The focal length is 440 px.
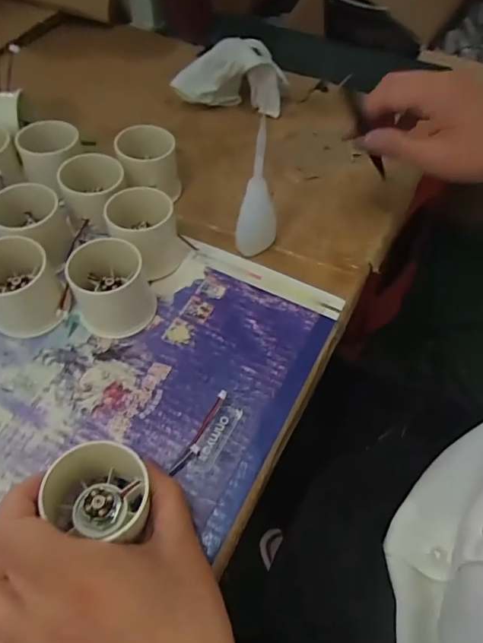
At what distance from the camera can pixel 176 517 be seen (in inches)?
9.03

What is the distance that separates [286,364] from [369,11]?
1.03 metres

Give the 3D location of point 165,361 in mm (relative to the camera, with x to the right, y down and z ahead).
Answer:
(-54, 28, 316)

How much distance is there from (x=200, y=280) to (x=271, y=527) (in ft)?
0.66

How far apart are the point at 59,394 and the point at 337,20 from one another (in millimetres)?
1050

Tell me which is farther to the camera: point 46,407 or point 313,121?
point 313,121

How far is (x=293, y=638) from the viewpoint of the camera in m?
0.29

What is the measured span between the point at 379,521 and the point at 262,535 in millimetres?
88

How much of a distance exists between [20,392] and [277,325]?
18.4 cm

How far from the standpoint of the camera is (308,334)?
1.086 ft

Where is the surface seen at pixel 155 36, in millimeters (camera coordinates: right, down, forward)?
(-112, -372, 583)

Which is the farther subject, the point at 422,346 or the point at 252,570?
the point at 422,346

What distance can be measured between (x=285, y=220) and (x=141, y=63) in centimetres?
31.7

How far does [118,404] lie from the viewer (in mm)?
295

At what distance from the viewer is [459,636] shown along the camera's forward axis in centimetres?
21.4

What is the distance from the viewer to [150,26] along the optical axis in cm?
62.2

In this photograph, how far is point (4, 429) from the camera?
28.4 centimetres

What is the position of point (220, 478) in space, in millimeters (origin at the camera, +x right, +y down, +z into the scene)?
(-13, 96, 271)

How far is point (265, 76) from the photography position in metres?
0.45

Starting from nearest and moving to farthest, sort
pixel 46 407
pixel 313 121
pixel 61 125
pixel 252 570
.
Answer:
pixel 46 407 < pixel 252 570 < pixel 61 125 < pixel 313 121

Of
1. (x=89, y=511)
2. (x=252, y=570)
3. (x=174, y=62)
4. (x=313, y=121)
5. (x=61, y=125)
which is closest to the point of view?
(x=89, y=511)

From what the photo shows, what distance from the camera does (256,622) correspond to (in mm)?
297

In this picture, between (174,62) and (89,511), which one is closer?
(89,511)
